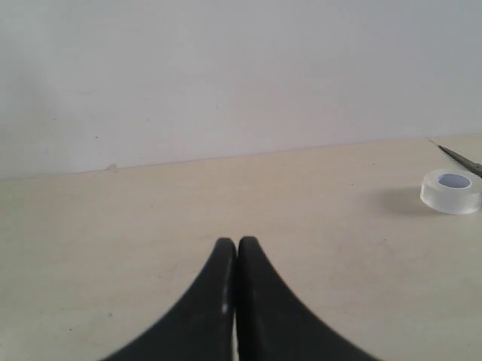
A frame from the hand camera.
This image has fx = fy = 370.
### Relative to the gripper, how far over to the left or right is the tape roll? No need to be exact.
Right by 263 millimeters

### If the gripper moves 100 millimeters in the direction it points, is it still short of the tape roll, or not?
Yep

